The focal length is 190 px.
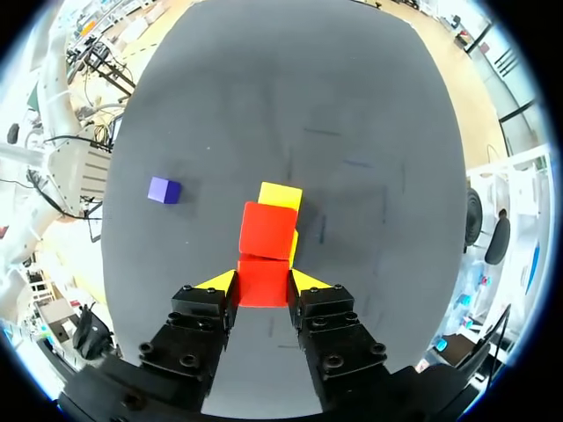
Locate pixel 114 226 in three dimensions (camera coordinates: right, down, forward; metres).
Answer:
(-0.272, 0.038, 0.243)

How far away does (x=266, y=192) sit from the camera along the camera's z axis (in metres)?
0.134

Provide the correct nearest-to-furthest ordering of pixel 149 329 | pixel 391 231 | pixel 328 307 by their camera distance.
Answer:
pixel 328 307
pixel 391 231
pixel 149 329

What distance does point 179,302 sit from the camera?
66 millimetres

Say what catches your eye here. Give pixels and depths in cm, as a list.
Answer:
- yellow cube (279, 195): 13.3 cm

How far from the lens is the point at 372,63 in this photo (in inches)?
8.57

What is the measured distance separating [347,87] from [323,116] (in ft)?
0.239

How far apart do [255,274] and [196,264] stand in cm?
16.1

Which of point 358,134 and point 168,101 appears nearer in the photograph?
point 358,134

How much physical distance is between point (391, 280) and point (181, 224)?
302 mm

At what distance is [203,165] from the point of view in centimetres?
23.1

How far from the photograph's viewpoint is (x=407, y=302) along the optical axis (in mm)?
198

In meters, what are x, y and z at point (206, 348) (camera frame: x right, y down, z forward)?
(-0.023, 0.052, 0.049)

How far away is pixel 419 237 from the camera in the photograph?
0.202 metres

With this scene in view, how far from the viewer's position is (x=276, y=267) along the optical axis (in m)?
0.099

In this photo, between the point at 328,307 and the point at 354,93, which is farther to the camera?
the point at 354,93

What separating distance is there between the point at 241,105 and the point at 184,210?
0.165 m

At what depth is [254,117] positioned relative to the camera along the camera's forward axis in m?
0.229
